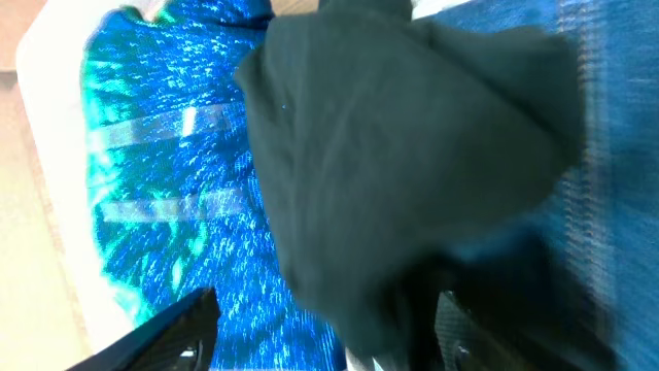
Prompt: How far apart, point to point, are the point at (x=272, y=107) and the glittery cloth @ (x=154, y=186)? Reply in plain English.
Response: As the crow flies, the point at (x=272, y=107) to the glittery cloth @ (x=154, y=186) is 9.6 cm.

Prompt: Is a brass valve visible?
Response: No.

Prompt: Judge whether the point at (x=321, y=217) lies more than 20 cm away from the camera.
Response: No.

Prompt: Distance of the point at (x=79, y=41) from the lens? Reply in plain English.
Response: The distance from the camera to the point at (x=79, y=41) is 20.5 cm.

Prompt: Where in the image do you see the black cloth, and how far from the camera (in cm)?
Response: (x=391, y=155), 10.0 cm

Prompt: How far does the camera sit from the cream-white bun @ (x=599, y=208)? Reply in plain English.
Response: I can't see the cream-white bun here.

